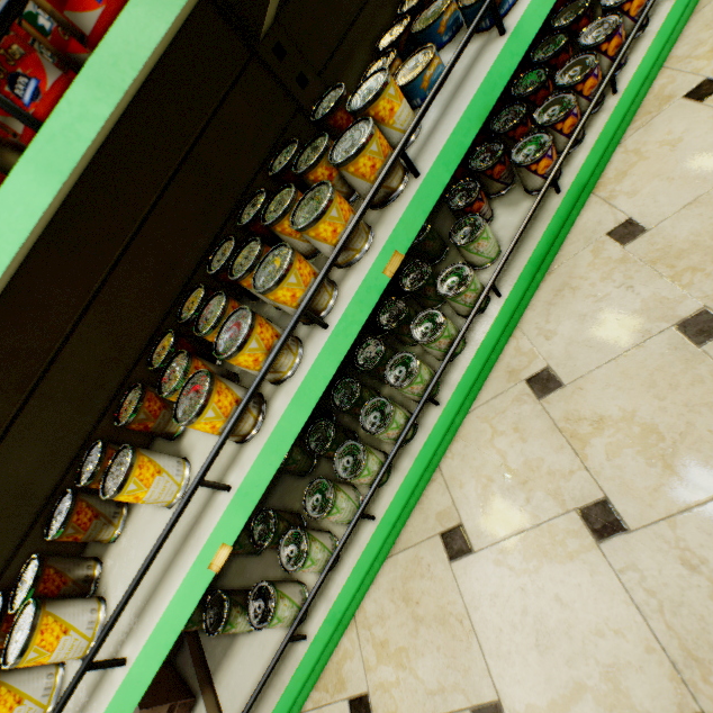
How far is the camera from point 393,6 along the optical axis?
1341 millimetres

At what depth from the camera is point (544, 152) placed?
4.19ft

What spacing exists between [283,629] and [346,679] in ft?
0.89

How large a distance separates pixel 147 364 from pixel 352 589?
1.02 meters

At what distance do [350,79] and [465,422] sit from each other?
4.43 feet

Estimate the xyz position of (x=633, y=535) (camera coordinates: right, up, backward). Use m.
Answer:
(0.73, -0.47, -0.94)

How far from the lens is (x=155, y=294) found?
1.16 metres

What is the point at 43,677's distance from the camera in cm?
97

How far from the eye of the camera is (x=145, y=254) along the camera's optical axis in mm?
1110

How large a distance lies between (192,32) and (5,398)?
1.16 m

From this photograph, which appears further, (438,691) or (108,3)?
(438,691)

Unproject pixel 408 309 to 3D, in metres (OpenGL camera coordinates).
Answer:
(0.20, 0.18, -1.39)

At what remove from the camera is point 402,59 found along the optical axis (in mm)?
1279

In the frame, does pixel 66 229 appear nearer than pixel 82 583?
Yes

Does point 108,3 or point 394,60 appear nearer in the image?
point 108,3

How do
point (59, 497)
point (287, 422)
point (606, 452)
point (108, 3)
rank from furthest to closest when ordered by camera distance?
point (59, 497) → point (606, 452) → point (287, 422) → point (108, 3)

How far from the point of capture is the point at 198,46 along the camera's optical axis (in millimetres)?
1035

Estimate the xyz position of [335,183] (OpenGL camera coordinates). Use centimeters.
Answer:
(-6, 50, -105)

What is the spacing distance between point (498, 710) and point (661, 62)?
238cm

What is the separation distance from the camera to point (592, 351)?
120cm

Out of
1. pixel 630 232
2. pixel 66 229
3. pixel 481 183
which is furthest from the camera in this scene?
pixel 481 183

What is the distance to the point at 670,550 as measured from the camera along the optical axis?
89 cm

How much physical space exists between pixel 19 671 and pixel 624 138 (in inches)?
105
